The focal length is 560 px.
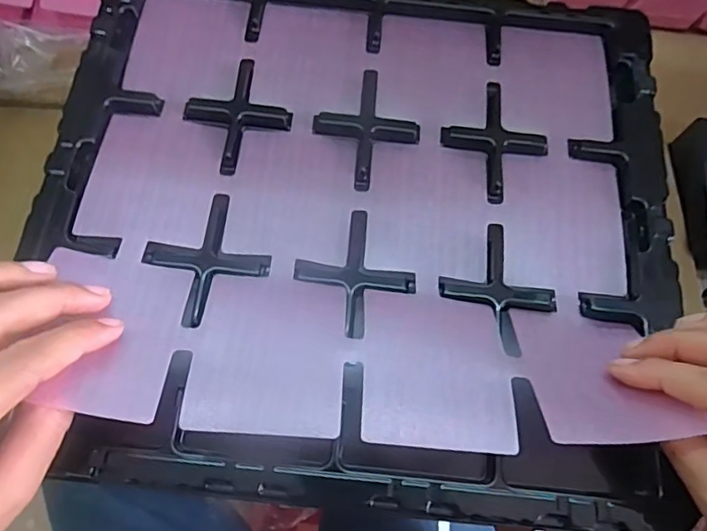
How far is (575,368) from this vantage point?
0.939ft

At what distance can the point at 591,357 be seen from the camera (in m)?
0.294

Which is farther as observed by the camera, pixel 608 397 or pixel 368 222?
pixel 368 222

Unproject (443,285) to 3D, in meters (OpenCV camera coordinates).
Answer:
(0.051, 0.012, 0.317)

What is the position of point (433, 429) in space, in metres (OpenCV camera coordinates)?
(0.037, 0.075, 0.254)

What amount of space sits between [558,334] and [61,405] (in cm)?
24.9

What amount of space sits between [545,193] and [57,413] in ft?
0.953

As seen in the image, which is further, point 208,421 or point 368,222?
point 368,222

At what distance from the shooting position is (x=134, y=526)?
20.16 inches

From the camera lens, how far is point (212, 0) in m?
0.385

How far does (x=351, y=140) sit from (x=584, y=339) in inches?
7.10

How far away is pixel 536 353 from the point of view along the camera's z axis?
0.961 feet

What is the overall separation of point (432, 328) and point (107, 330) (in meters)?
0.159

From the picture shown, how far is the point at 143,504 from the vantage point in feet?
1.688

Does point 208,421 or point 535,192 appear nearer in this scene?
point 208,421

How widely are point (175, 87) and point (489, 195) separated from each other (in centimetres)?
20.9

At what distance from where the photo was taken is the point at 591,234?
34.1 centimetres

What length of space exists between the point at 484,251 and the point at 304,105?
0.146 metres

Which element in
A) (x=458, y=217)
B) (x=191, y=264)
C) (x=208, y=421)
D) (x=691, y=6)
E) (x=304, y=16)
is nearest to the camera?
(x=208, y=421)

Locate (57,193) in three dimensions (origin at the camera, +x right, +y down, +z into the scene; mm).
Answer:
(-171, -41, 321)

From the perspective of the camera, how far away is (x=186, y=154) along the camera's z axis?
1.112 feet

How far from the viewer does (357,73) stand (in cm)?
37.2

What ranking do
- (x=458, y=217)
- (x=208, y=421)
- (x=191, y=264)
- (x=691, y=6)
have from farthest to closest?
(x=691, y=6) → (x=458, y=217) → (x=191, y=264) → (x=208, y=421)
